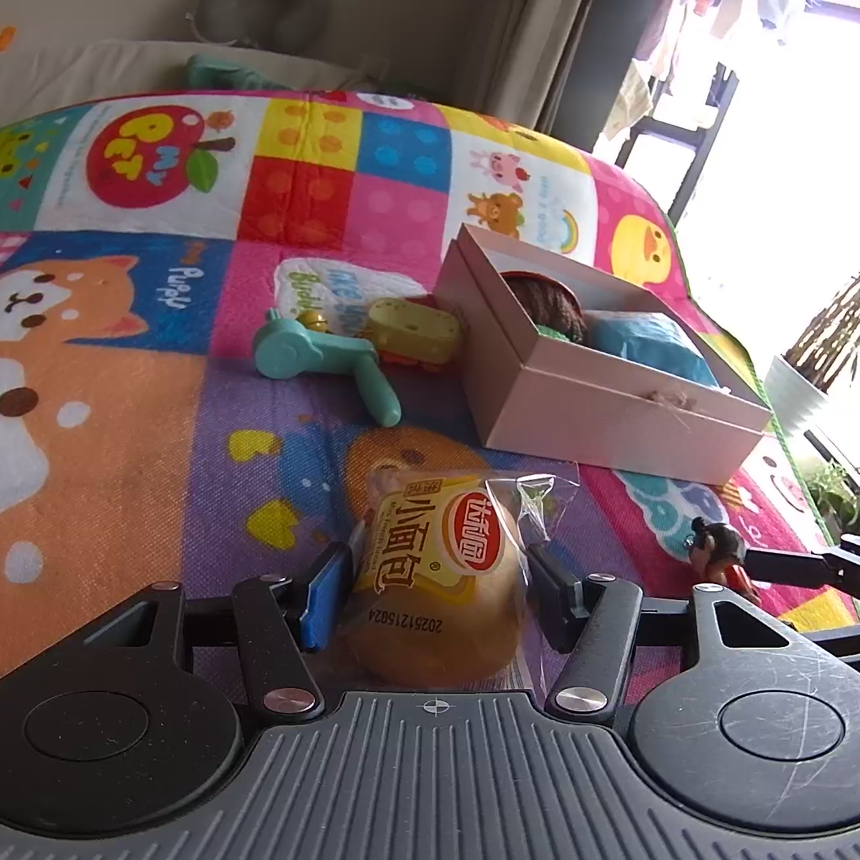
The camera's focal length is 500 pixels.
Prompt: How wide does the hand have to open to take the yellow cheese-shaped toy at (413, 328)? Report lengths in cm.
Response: 5.8 cm

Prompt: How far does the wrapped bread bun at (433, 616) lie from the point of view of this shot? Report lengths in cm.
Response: 11.2 cm

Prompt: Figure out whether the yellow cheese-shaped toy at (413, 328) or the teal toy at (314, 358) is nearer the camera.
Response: the teal toy

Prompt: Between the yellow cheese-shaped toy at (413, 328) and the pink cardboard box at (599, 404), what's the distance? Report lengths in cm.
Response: 11.4 cm

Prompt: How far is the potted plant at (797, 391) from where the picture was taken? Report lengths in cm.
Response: 141.7 cm

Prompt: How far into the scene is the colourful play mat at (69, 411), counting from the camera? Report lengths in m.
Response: 0.176 m

